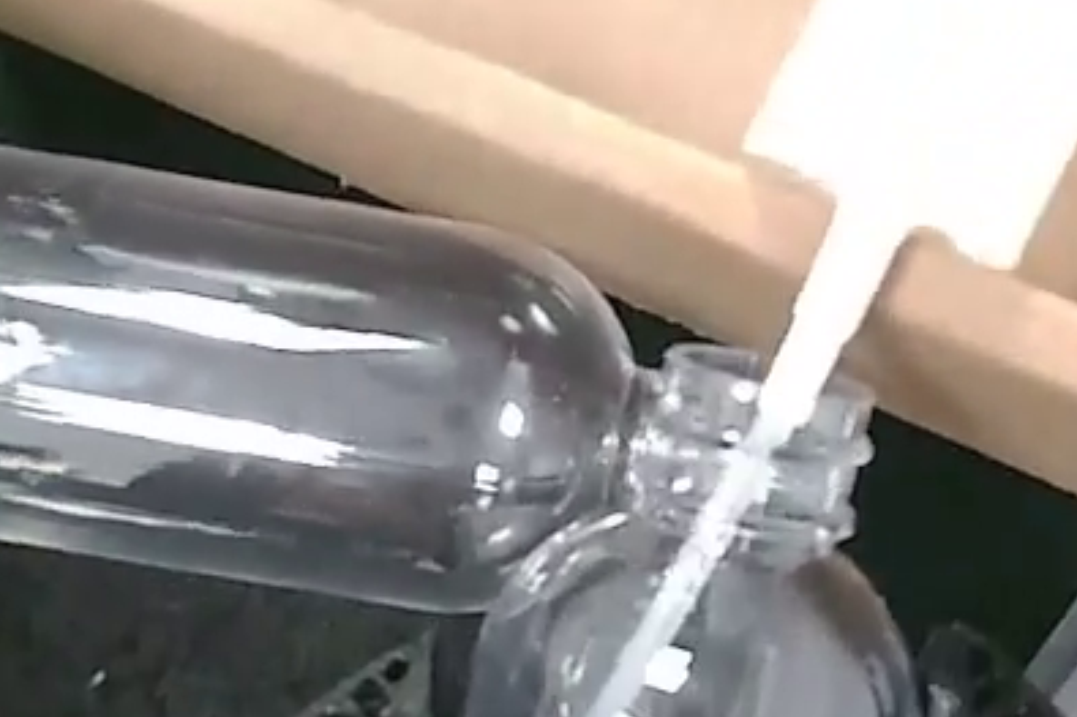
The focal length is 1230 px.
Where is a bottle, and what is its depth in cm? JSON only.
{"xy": [140, 366], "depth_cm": 12.0}
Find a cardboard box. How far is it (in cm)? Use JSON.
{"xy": [541, 55], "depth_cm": 15.3}
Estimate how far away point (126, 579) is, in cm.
15.7
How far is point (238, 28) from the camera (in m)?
0.107
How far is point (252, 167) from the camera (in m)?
0.155
